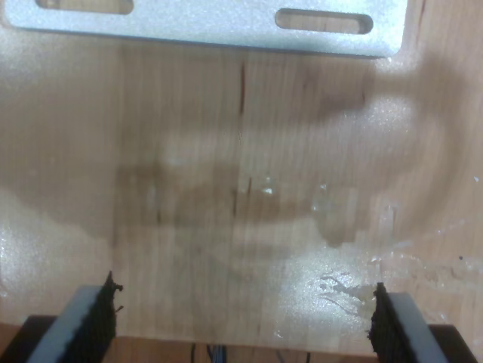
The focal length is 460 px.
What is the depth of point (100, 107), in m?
0.16
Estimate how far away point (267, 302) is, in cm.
17.3
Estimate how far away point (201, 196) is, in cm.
16.3
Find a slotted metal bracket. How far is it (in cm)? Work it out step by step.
Position in the image: (212, 23)
Edge pixels: (24, 29), (404, 29)
Span in pixels = 404 - 24 = 380 px
Real span ~ 12.2 cm
Distance = focal length * real span / span in pixels = 460 * 12.2 / 380 = 14.8 cm
